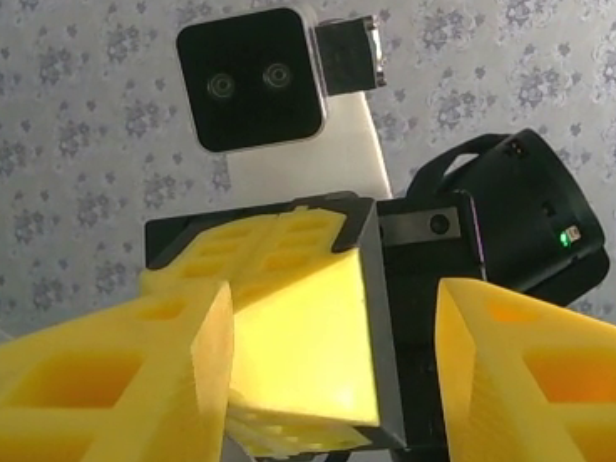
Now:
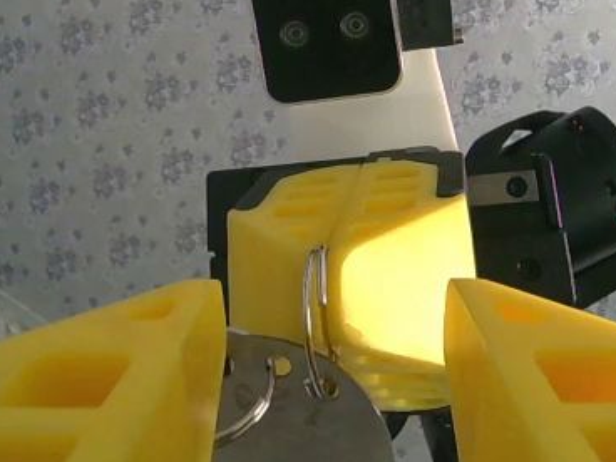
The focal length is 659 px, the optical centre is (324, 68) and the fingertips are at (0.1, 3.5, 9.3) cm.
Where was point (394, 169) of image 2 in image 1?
[306, 219]
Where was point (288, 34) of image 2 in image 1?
[216, 86]
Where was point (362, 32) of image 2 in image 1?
[284, 82]
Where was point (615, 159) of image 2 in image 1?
[551, 181]
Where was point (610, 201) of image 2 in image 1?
[547, 222]
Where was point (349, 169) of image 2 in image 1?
[266, 220]
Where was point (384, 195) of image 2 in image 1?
[286, 250]
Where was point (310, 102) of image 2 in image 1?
[240, 150]
